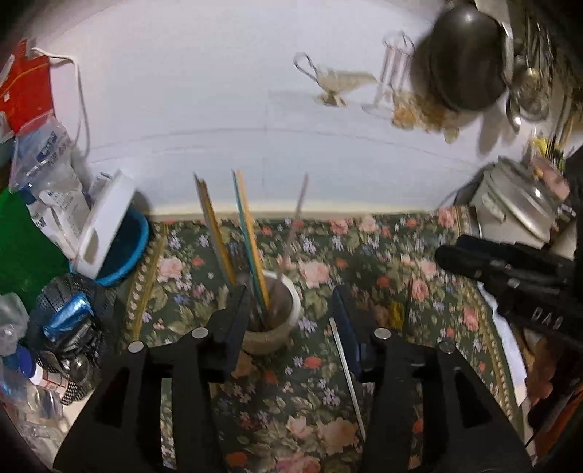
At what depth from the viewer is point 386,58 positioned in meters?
0.248

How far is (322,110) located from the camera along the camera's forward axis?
12.37 inches

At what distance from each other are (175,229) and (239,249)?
147 millimetres

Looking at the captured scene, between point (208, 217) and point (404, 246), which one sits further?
point (404, 246)

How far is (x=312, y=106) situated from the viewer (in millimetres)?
307

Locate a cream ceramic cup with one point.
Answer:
(280, 319)

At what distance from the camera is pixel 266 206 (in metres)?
0.437

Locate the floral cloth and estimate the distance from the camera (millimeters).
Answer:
[401,262], 432 millimeters

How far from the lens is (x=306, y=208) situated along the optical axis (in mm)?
452

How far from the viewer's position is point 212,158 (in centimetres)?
34.9

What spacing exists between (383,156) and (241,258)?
331 mm

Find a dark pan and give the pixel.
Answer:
(466, 57)

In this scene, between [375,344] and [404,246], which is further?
[404,246]

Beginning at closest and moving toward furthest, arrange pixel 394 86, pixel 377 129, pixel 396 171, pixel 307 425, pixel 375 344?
pixel 375 344 → pixel 307 425 → pixel 394 86 → pixel 377 129 → pixel 396 171

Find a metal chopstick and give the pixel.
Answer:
[348, 374]

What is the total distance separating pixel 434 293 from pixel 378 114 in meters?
0.359

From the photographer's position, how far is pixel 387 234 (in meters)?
0.475

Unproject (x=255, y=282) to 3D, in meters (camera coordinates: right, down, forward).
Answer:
(-0.044, 0.057, 0.265)

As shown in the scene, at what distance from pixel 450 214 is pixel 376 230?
189 millimetres

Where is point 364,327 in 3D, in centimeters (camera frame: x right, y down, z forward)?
(3.0, 3.8, 8.3)

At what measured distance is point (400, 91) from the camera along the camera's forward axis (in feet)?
0.957
